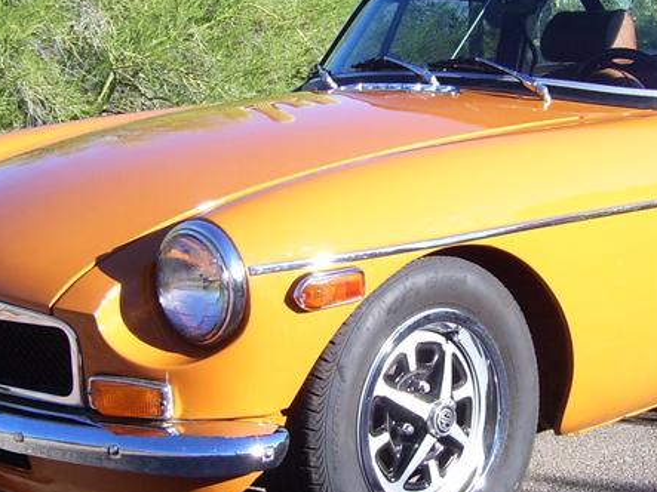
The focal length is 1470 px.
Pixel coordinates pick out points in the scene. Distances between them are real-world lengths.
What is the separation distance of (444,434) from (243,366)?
689 millimetres

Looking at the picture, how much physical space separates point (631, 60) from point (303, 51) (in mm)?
6807

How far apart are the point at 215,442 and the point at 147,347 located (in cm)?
27

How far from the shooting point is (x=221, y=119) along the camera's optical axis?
4.49 m

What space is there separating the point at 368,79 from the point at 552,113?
2.66 ft

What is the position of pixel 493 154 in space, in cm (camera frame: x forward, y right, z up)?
(390, 44, 24)

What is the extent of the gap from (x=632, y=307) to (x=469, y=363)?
1.97 ft

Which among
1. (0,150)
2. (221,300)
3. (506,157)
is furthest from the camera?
(0,150)

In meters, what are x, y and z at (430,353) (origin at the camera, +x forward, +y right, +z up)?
(3.73, 0.26, -0.27)

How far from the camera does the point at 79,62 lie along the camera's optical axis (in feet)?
33.6

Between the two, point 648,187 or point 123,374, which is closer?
point 123,374

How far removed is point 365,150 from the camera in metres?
3.86

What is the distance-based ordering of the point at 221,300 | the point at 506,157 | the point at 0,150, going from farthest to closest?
1. the point at 0,150
2. the point at 506,157
3. the point at 221,300

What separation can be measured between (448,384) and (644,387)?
820 mm

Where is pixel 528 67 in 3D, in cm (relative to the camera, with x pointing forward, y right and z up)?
(491, 67, 60)

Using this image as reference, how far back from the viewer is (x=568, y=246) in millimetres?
3915

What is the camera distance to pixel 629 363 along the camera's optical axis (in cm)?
416

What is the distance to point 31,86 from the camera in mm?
9688

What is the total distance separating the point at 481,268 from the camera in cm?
377

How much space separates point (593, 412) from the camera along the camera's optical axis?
4159 mm

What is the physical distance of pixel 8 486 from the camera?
351cm

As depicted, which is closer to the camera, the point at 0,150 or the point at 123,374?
the point at 123,374
